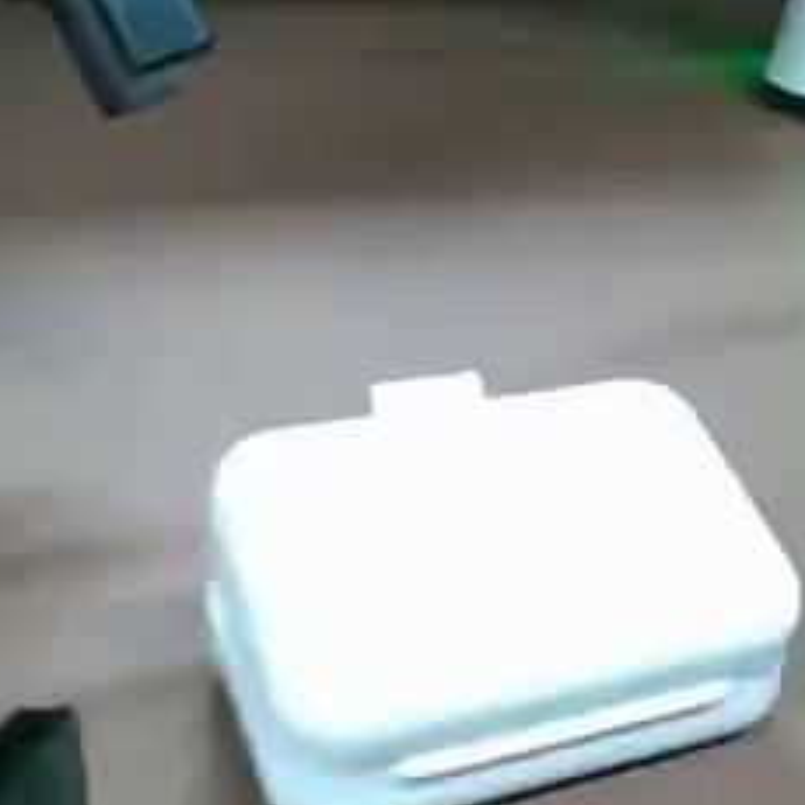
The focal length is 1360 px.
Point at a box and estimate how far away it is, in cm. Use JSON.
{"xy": [495, 596], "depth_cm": 25.0}
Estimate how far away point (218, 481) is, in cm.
27.0
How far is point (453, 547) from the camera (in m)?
0.258
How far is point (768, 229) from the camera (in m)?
0.593
